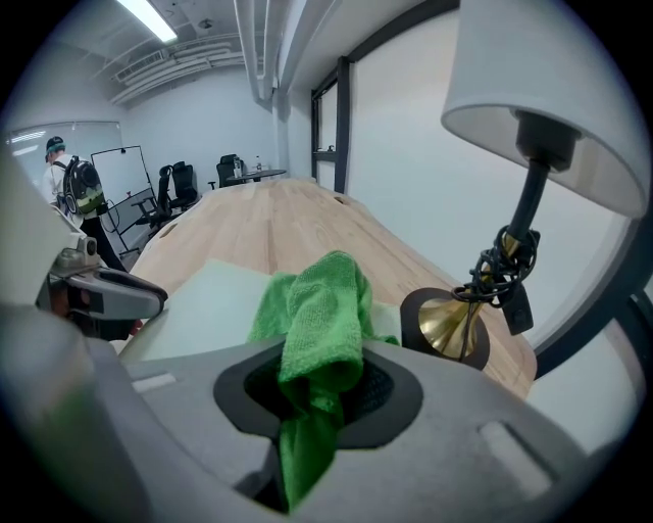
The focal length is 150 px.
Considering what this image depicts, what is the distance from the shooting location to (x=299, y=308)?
9.6cm

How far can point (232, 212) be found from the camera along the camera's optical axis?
1.625 ft

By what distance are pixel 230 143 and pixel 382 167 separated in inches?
110.42

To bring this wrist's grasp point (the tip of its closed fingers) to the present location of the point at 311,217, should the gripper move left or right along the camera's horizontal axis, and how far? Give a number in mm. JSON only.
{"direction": "left", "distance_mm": 32}

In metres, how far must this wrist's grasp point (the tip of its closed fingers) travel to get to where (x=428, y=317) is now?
0.134

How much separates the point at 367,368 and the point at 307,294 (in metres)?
0.057

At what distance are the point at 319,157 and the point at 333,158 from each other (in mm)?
448

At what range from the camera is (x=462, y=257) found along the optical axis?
49.2 centimetres

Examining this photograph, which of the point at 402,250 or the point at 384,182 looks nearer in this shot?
the point at 402,250

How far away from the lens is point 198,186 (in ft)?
7.512

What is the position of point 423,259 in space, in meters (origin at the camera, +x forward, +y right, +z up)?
(0.289, 0.206, -0.002)

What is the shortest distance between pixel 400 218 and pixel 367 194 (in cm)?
36.8

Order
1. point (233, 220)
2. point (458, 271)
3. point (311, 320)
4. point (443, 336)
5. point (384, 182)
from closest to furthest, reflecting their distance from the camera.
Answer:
point (311, 320) → point (443, 336) → point (233, 220) → point (458, 271) → point (384, 182)

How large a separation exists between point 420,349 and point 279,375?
14.0cm

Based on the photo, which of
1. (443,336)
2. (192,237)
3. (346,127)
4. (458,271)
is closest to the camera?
(443,336)

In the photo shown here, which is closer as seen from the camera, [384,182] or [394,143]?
[394,143]

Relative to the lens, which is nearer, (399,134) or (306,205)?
(306,205)

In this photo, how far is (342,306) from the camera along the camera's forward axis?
0.096 metres

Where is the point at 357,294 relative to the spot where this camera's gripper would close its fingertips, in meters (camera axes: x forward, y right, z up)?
(0.000, 0.030, 0.027)

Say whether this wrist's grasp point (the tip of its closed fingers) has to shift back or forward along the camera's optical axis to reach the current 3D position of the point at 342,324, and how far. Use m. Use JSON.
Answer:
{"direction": "back", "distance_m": 0.023}

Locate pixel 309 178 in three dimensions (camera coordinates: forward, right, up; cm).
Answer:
(102.2, -10.8, 57.4)

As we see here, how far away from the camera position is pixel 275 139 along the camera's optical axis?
2023 mm

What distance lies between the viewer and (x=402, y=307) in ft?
0.566

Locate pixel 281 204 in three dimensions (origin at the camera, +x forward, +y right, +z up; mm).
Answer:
(541, -162, 200)

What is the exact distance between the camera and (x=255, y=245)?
0.322m

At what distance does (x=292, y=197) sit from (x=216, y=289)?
1.818ft

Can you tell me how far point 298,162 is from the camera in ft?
6.412
